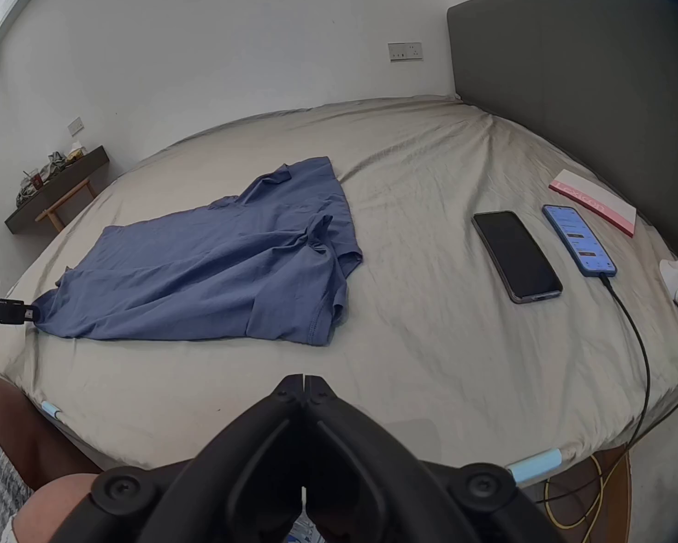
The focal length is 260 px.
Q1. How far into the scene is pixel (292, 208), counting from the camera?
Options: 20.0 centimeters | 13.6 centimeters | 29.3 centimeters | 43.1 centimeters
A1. 43.1 centimeters

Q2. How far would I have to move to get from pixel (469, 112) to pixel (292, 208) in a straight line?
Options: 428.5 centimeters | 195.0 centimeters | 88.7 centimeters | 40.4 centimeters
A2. 88.7 centimeters

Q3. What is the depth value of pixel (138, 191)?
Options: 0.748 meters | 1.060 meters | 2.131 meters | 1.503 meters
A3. 0.748 meters

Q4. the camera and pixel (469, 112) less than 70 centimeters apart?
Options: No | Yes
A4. No

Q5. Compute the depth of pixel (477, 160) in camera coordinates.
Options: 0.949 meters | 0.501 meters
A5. 0.501 meters

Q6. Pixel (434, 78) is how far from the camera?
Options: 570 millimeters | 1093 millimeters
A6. 1093 millimeters

